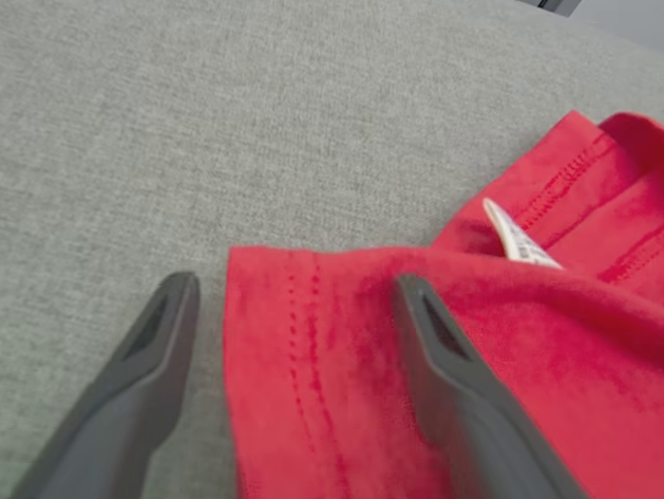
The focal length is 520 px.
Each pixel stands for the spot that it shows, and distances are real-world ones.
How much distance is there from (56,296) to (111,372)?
0.038 meters

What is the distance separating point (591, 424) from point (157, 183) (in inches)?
4.49

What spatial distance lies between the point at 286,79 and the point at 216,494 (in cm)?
12.4

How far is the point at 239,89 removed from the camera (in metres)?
0.157

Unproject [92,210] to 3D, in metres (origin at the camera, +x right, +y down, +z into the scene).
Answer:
(-0.056, -0.009, 0.118)

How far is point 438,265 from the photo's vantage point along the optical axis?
0.112 metres

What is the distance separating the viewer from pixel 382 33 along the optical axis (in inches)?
7.89

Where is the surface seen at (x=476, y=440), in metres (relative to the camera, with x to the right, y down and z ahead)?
(0.020, 0.026, 0.071)

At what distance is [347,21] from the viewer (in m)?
0.199

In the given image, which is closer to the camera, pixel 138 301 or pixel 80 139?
pixel 138 301

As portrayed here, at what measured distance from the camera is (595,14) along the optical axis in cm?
56.9

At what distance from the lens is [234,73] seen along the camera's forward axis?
16.1 centimetres

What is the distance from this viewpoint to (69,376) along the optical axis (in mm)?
97

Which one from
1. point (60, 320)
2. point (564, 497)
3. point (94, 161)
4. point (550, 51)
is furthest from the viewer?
point (550, 51)

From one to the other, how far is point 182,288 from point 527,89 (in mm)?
165

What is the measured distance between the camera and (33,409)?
92 mm

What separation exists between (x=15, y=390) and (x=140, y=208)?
48 mm

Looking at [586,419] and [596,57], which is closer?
[586,419]

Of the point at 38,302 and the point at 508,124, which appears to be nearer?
the point at 38,302

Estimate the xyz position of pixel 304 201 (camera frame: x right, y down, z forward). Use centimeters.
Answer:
(-0.8, -1.3, 13.7)

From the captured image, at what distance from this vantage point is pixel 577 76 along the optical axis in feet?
0.727

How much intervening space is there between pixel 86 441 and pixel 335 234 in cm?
8.1

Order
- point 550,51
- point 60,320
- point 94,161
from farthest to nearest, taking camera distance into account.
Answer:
point 550,51, point 94,161, point 60,320
